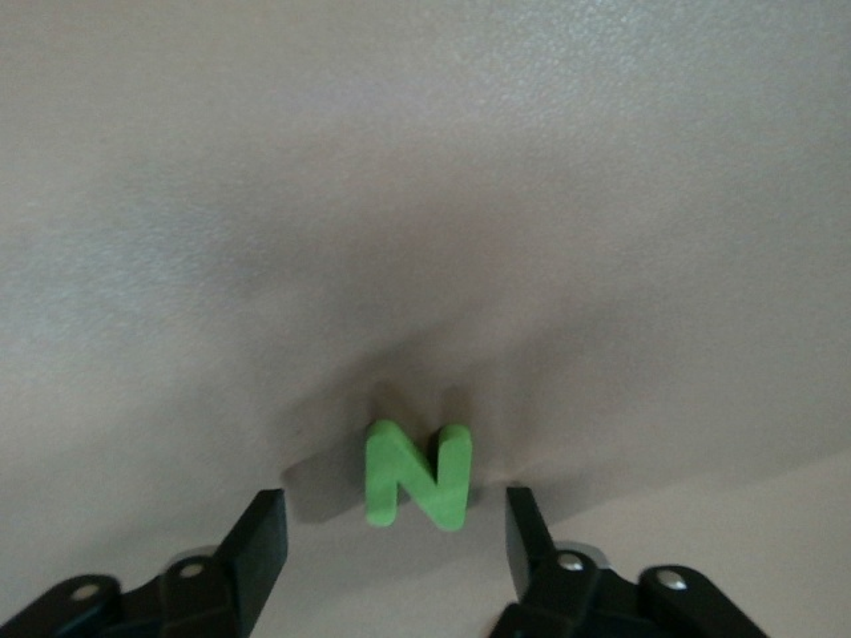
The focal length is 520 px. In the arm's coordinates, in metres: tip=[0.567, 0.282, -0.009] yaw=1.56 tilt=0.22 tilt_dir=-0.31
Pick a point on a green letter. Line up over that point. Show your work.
Green letter: pixel (396, 464)
Going straight down, the gripper lands at: (394, 508)
Error right in the image ≈ 0.004 m
Error up in the image ≈ 0.028 m
Image right, in the arm's axes = (cos(yaw), sin(yaw)) = (cos(1.56), sin(1.56)) = (0.011, 1.000)
Image up, in the arm's axes = (-sin(yaw), cos(yaw)) = (-1.000, 0.011)
Move = error right × image right + error up × image up = 0.004 × (0.011, 1.000) + 0.028 × (-1.000, 0.011) = (-0.028, 0.004) m
Target = tip + move = (0.567, 0.282) + (-0.028, 0.004) = (0.539, 0.286) m
Length of the move = √((-0.028)² + 0.004²) = 0.028 m
Lined up to begin with (within 0.02 m)? 0.028 ≥ 0.02, so no
